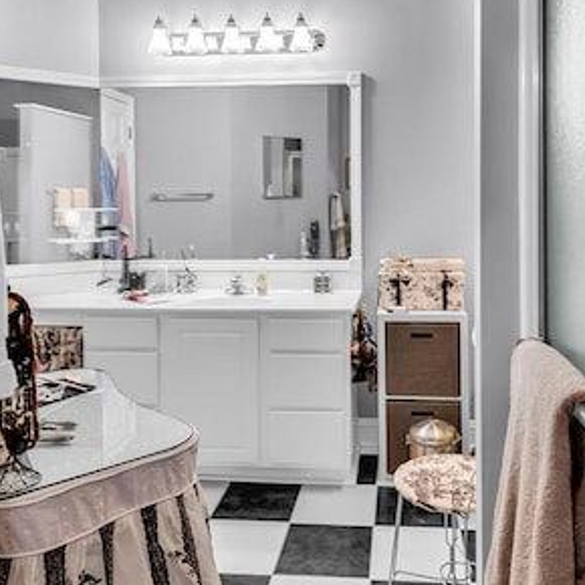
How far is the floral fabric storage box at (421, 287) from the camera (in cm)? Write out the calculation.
Opposite edges: (378, 285), (466, 285)
True size ~ 38.9 cm
Size in pixels = 466 - 378 = 88 px
Focal length ~ 780 px
Distance from the camera = focal length * true size / size in pixels = 780 * 38.9 / 88 = 344.8 cm
